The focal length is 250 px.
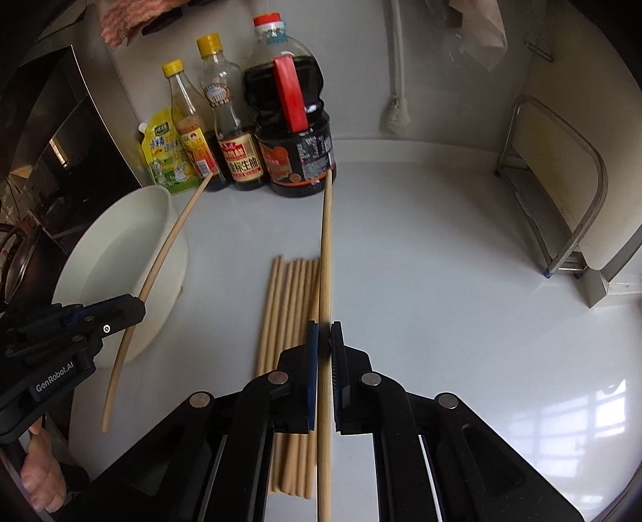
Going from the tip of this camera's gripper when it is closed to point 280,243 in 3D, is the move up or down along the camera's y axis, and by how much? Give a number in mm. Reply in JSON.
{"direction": "up", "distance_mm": 73}

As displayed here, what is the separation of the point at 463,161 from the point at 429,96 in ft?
0.415

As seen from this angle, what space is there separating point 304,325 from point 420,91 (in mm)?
352

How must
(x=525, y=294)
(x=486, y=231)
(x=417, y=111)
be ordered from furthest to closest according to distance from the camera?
(x=417, y=111) > (x=486, y=231) > (x=525, y=294)

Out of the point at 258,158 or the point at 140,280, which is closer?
the point at 140,280

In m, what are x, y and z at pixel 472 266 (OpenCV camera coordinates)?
(0.170, -0.008, 0.242)

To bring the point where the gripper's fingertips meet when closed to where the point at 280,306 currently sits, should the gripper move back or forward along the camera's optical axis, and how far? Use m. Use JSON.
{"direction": "forward", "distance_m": 0.118}

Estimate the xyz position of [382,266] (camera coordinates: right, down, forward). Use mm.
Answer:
(65, -7, 259)

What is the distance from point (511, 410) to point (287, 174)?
0.375 metres

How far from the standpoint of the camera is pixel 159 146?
0.356m

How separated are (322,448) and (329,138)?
12.97 inches

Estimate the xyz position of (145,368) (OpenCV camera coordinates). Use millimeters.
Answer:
(-211, 114, 221)

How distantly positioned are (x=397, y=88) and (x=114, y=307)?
402 millimetres

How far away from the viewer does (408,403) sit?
0.060 m

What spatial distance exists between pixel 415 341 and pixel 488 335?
7.8cm

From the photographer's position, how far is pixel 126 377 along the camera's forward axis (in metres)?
0.214

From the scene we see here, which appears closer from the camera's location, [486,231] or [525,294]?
[525,294]

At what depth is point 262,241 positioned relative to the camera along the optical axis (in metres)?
0.305

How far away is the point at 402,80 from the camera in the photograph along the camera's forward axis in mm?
248

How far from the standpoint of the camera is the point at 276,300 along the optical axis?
0.249 metres

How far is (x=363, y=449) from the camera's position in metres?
0.162

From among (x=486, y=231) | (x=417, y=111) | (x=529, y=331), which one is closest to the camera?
(x=529, y=331)

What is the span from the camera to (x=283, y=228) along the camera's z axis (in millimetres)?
312

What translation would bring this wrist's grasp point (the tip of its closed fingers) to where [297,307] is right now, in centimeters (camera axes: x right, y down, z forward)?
(-2.6, -0.3, 11.2)

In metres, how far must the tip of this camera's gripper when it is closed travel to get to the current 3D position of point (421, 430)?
0.076

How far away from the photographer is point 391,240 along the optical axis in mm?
278

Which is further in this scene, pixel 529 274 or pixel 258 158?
pixel 258 158
